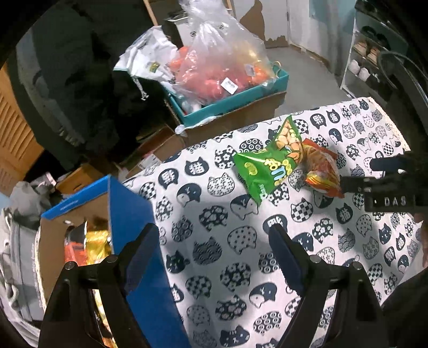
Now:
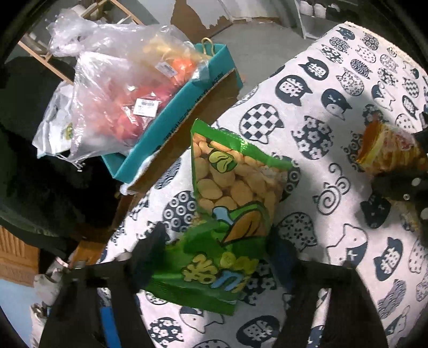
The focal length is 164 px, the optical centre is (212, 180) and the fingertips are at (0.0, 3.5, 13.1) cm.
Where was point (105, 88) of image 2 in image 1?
[211, 57]
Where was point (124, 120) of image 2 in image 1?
[213, 85]
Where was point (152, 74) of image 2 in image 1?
[240, 67]
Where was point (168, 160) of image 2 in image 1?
[220, 126]
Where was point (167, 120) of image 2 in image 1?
[235, 100]
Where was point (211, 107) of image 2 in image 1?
[261, 107]
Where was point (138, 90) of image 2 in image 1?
[229, 72]
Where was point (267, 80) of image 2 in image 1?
[308, 111]
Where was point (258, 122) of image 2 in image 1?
[298, 126]
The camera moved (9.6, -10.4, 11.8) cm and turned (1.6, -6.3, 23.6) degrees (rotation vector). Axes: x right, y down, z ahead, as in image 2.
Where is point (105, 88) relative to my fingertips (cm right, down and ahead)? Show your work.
In image 1: (211, 57)
Lens distortion: too large to triangulate
Depth ≈ 19.4 cm
Right of the camera ≈ -17.6 cm
Down from the camera ≈ -15.0 cm
From the fingertips = (right, down, depth) − fingertips = (-17.6, -15.0, 19.4) − (0.0, 3.5, 13.1) = (-17.6, -18.5, 6.3) cm
Between the fingers? no
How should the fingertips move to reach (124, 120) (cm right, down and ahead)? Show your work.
In image 1: (213, 85)
Lens distortion: too large to triangulate
Depth ≈ 23.6 cm
Right of the camera ≈ -15.0 cm
Down from the camera ≈ -10.2 cm
From the fingertips = (right, down, depth) − fingertips = (-15.0, -10.2, 23.6) − (0.0, 3.5, 13.1) = (-15.0, -13.7, 10.5) cm
Between the fingers? no
